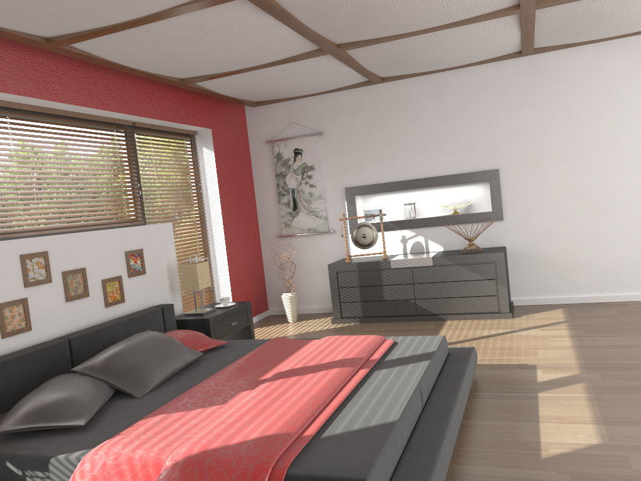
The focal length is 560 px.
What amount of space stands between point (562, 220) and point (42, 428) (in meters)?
4.68

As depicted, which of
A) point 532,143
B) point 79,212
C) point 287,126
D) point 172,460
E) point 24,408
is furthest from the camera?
point 287,126

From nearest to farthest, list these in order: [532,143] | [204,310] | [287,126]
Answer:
[204,310] → [532,143] → [287,126]

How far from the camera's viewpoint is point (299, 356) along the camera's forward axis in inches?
125

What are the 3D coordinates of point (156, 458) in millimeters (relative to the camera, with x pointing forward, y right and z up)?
(2073, -611, -812)

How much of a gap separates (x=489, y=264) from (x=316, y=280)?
2.01 meters

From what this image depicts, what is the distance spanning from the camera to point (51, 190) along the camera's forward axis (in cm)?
399

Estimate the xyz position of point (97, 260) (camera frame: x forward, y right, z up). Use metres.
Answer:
(3.89, -1.56, -0.14)

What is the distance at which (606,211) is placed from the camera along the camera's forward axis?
5.18 metres

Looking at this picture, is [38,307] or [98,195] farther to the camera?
[98,195]

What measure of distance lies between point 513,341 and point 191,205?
3.31 m

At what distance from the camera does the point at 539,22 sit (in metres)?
4.11

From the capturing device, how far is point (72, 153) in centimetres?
412

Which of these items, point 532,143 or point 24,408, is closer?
point 24,408

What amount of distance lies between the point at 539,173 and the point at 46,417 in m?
4.63

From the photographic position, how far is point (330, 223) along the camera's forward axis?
20.2 feet

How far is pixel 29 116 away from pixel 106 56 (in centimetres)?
66

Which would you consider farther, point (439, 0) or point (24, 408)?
point (439, 0)

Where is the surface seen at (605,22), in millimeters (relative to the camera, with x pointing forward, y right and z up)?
(4150, 2132, 1626)

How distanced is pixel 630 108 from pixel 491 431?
371cm

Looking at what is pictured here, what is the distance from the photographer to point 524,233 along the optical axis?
5.46 meters

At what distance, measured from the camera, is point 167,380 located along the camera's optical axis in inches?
124

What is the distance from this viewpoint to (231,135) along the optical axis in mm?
6041
